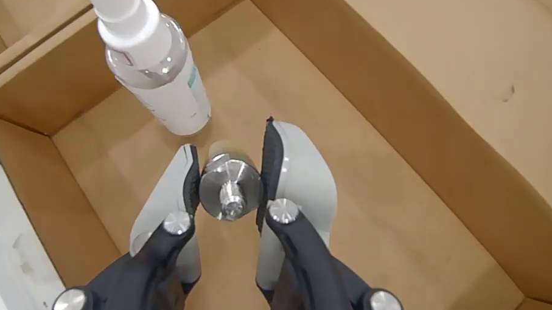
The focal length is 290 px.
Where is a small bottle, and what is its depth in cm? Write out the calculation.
Location: (149, 56)
Opposite edges: (114, 74), (172, 18)
Size in pixels = √((172 − 114)² + (74 − 18)²) = 81 px
Real size ≈ 3.7 cm
Distance = focal length × real size / size in pixels = 290 × 3.7 / 81 = 13.2 cm
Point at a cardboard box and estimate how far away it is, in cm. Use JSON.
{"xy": [476, 137], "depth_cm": 14.9}
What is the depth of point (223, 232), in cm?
20.6
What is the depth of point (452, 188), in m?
0.187
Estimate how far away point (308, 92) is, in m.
0.227
